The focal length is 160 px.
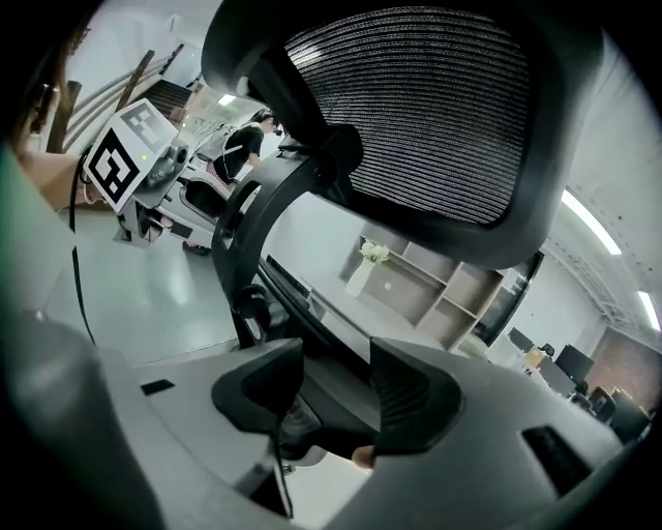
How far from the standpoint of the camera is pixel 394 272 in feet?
3.353

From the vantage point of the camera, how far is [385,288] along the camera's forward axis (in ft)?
3.501

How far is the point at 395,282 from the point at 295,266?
0.906m

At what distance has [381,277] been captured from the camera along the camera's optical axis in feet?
3.550

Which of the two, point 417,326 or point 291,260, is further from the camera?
point 291,260

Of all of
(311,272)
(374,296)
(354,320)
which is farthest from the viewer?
(311,272)

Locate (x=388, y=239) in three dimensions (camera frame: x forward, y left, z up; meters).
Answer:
(0.967, -0.353, 0.150)

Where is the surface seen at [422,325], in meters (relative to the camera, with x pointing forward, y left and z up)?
(0.897, -0.579, -0.406)

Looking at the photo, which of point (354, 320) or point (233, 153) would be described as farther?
point (233, 153)

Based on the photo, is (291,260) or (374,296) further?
(291,260)

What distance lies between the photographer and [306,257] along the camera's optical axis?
1.358 m

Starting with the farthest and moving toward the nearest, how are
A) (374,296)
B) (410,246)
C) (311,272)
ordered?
(311,272) → (374,296) → (410,246)

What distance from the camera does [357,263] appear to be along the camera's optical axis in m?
1.065

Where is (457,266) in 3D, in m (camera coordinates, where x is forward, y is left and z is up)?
(0.763, -0.715, -0.020)

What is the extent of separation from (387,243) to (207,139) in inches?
74.88

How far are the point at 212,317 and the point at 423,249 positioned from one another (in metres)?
1.412

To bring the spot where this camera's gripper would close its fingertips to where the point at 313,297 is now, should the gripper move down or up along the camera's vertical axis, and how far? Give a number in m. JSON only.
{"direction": "down", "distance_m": 0.138}

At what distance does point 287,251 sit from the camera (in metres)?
1.510

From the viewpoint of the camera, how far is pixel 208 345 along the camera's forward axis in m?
0.684

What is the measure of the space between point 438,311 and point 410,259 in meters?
0.381

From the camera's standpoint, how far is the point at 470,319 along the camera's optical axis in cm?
73.5

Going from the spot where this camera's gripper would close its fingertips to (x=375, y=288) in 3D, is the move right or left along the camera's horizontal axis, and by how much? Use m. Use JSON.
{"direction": "right", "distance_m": 0.317}

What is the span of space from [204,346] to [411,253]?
52.07 inches

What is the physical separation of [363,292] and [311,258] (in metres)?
0.526

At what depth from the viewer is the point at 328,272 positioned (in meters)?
1.221

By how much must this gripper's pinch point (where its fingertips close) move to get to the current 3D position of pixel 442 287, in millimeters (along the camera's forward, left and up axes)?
(713, -656, -91)

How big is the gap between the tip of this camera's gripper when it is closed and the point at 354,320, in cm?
66.2
